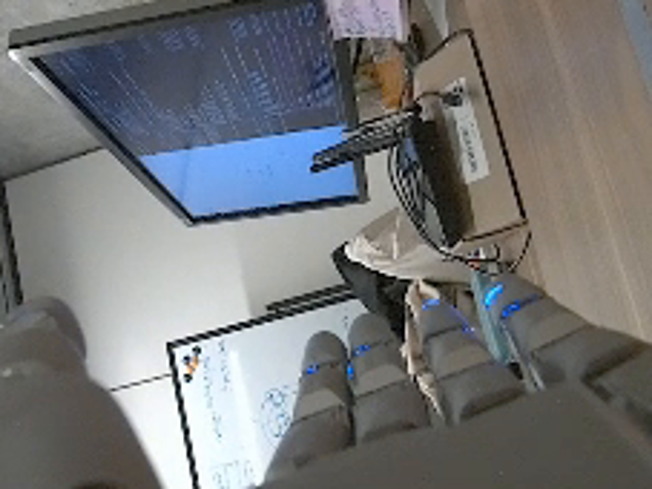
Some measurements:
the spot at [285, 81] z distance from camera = 82.3 centimetres
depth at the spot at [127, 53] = 73.9 centimetres
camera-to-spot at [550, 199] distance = 50.2 centimetres
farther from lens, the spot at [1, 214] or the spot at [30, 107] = The spot at [1, 214]
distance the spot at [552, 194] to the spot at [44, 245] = 237.0 centimetres
